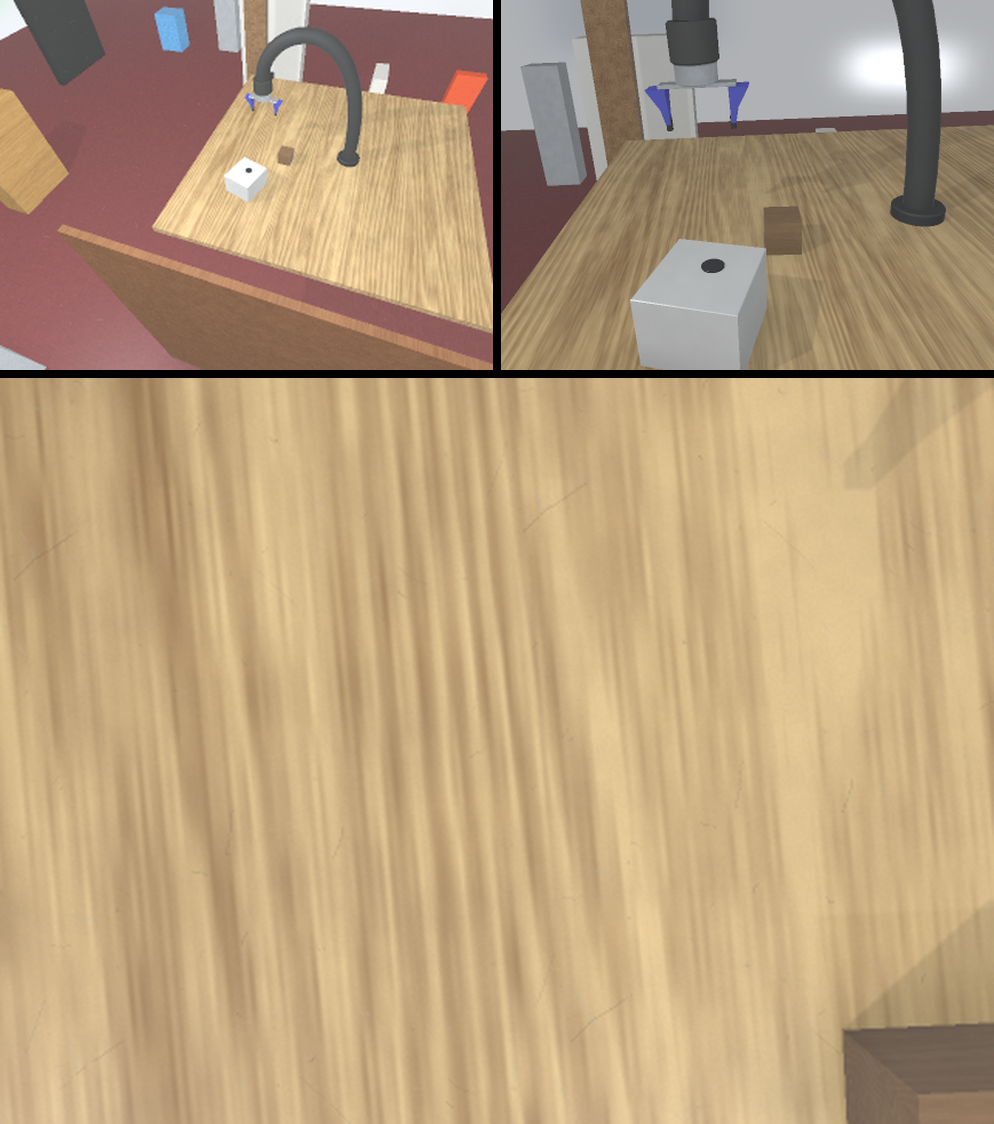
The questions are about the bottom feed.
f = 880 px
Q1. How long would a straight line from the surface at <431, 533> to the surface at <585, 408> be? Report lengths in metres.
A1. ~0.065 m

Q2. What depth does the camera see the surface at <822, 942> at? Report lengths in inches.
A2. The depth is 11.2 in.

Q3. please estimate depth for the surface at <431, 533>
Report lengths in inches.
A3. Its depth is about 11.4 in.

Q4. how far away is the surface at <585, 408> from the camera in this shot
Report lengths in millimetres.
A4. Roughly 287 mm from the viewpoint.

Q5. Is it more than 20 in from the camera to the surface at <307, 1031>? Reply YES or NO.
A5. NO

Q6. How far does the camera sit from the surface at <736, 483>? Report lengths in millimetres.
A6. It's about 286 mm away.

